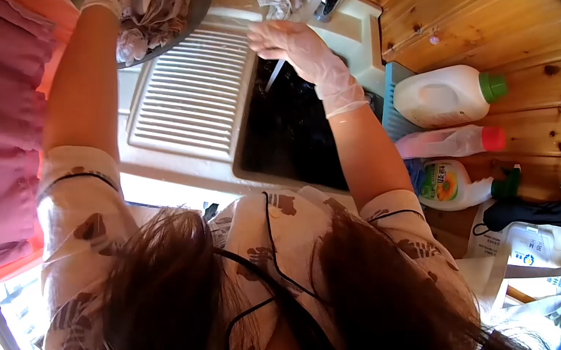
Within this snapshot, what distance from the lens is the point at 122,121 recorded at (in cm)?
38.4

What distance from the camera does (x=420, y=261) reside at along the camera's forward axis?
18.3 cm

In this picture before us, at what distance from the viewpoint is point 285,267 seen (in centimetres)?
19.6

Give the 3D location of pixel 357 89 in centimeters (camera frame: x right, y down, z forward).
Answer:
(10.5, -11.3, 27.4)

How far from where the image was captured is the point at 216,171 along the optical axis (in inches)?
16.83

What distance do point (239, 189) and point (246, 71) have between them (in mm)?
256

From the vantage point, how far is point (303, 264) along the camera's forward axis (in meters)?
0.20

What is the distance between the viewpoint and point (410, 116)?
0.46 metres

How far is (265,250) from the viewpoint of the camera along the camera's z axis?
23.5 centimetres

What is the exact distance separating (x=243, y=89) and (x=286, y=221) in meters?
0.31

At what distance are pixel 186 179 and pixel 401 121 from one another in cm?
49.4

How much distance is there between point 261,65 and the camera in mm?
547

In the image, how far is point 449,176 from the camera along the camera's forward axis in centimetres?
40.3

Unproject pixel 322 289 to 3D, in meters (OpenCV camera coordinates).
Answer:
(0.036, 0.094, 0.167)

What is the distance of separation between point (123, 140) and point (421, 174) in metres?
0.69

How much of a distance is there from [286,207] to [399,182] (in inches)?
6.40

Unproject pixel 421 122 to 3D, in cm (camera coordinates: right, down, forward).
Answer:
(33.4, -12.1, 44.7)
